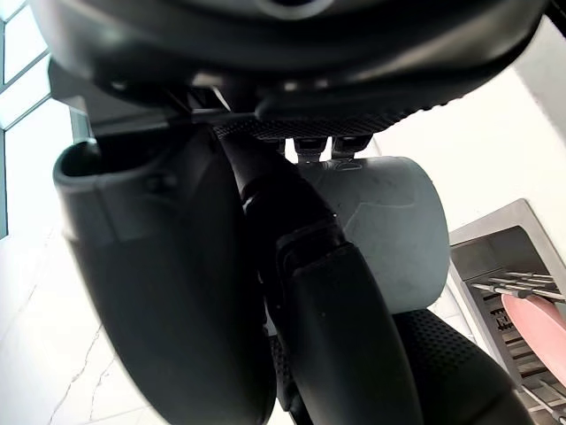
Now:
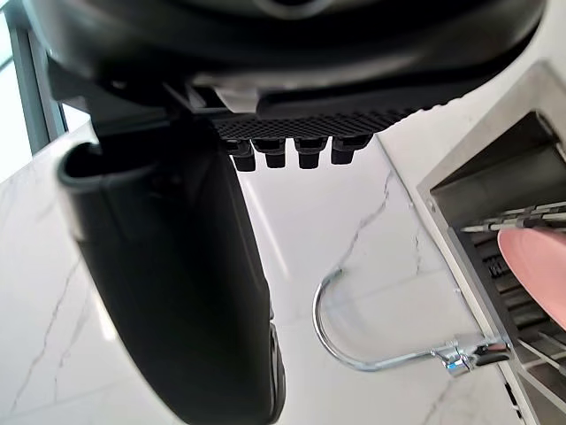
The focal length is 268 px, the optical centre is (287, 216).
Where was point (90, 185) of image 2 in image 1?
on the gripper
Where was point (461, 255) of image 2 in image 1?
[472, 307]
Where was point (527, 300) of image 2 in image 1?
[528, 351]
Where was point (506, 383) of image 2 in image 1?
out of view
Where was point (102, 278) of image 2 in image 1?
on the gripper
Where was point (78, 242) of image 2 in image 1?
on the gripper
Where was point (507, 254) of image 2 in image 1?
[510, 312]
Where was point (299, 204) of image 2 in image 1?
hidden
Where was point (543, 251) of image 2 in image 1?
[537, 315]
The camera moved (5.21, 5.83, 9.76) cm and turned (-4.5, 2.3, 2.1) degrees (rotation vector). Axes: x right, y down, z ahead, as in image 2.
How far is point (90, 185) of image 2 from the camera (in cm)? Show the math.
In image 1: it moves with the camera, so can't triangulate
Estimated depth ≈ 4.4 cm
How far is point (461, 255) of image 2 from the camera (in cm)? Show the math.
In image 1: (472, 307)
Lens distortion: small
With the camera's turn undone = (472, 307) rotated by (4.5, -2.3, -2.1) degrees = (455, 276)
Shift in y = 276 - 255 = 21 px
Pixels from centre = 276 - 216 = 60 px
Depth = (focal length × move down - pixels from centre × move ahead) / shift = (268 × 5.83 - 60 × 9.76) / 21 = (1562.44 - 585.6) / 21 = 976.84 / 21 = 46.5 cm
